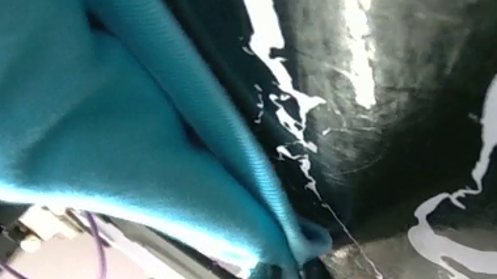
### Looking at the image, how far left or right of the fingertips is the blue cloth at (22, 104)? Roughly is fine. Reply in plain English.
Roughly 0.04 metres to the left for the blue cloth at (22, 104).

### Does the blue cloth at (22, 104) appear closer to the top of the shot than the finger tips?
Yes.

